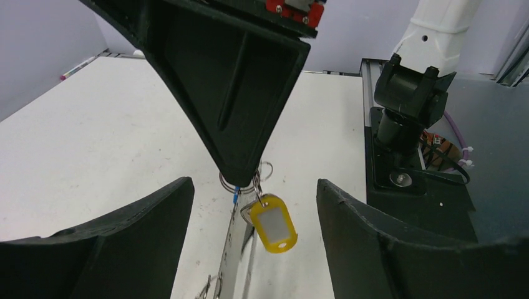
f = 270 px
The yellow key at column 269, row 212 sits 18 millimeters from the gripper's fingertips.
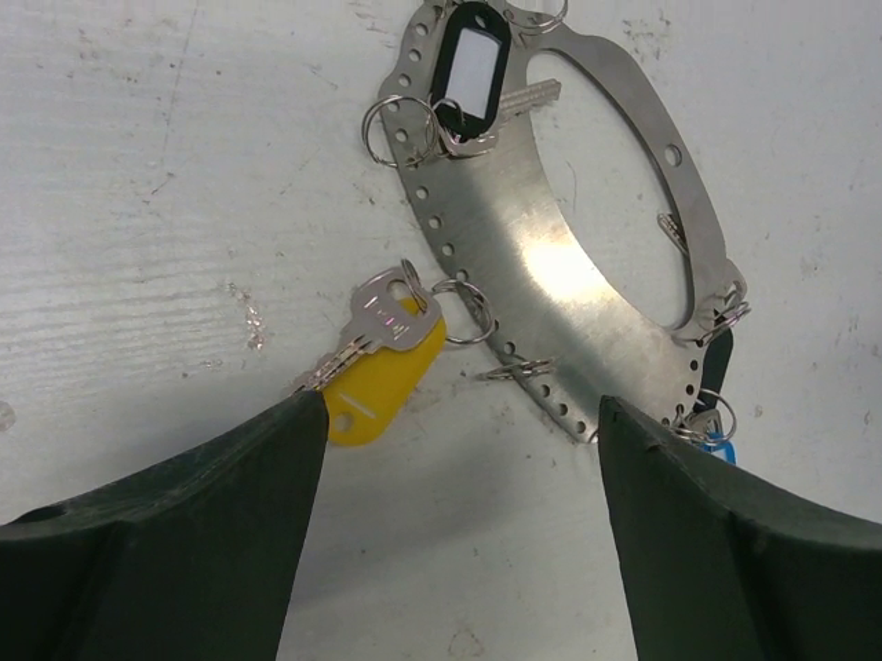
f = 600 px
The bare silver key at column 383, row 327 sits 40 millimeters from the gripper's fingertips.
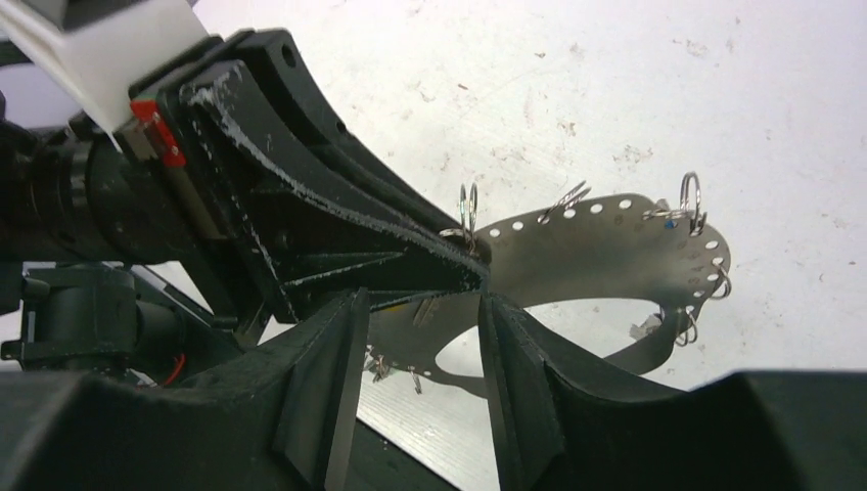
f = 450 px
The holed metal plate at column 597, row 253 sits 71 millimeters from the gripper's fingertips.
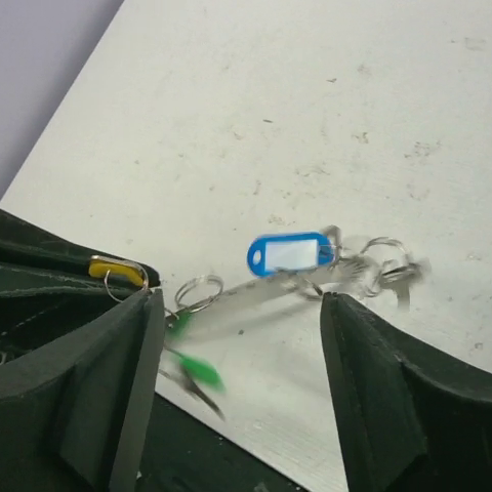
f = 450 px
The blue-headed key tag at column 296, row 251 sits 83 millimeters from the gripper's fingertips.
